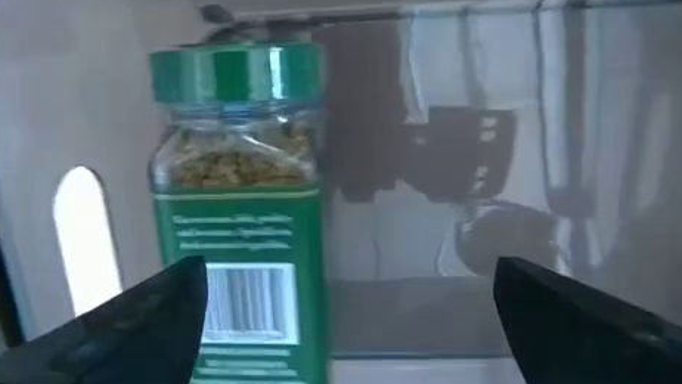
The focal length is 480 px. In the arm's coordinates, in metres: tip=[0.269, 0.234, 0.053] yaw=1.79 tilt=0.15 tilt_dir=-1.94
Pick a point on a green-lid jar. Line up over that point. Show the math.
Green-lid jar: at (238, 235)
Spot straight below the gripper: (363, 208)
Error right in the picture ≈ -0.030 m
Error up in the picture ≈ 0.006 m (as if seen from straight overhead; perspective puts the point's pixel below the landing spot)
Picture right, in the arm's axes = (cos(yaw), sin(yaw)) = (cos(1.79), sin(1.79)) = (-0.217, 0.976)
Picture up, in the arm's axes = (-sin(yaw), cos(yaw)) = (-0.976, -0.217)
Move = error right × picture right + error up × picture up = -0.030 × (-0.217, 0.976) + 0.006 × (-0.976, -0.217) = (0.001, -0.031) m
Target = tip + move = (0.269, 0.234) + (0.001, -0.031) = (0.270, 0.203) m
Distance to move = √(0.001² + (-0.031)²) = 0.031 m
Lined up before the move (within 0.02 m)? 0.031 ≥ 0.02, so no
